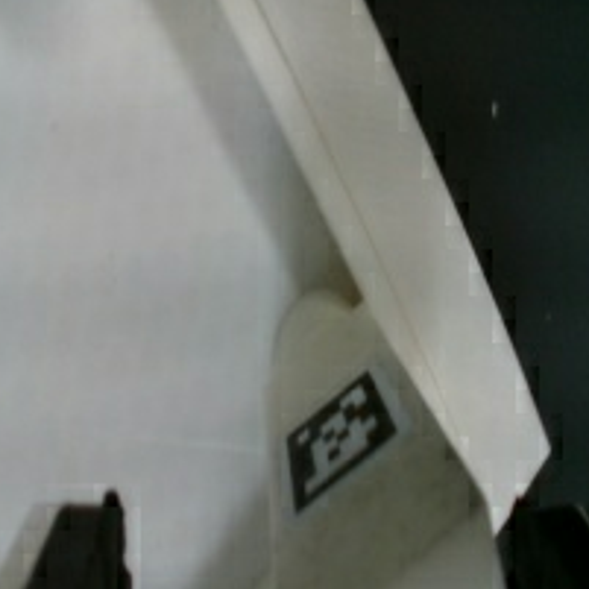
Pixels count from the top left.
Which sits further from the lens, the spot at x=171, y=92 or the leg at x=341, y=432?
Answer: The spot at x=171, y=92
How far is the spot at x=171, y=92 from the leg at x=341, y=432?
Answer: 83 mm
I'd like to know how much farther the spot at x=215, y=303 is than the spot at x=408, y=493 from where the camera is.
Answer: 75 mm
